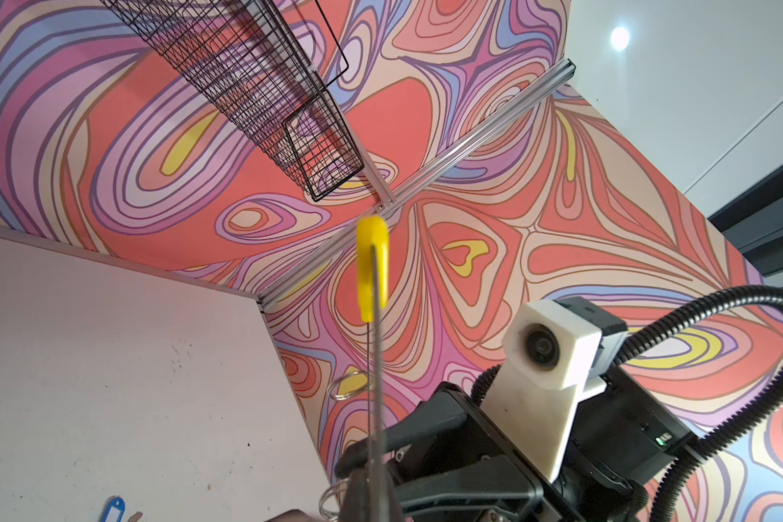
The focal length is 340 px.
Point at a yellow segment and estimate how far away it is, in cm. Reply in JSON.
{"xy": [186, 142], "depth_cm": 53.8}
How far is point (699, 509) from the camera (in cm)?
61.4
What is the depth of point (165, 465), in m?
0.49
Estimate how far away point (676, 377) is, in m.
0.65
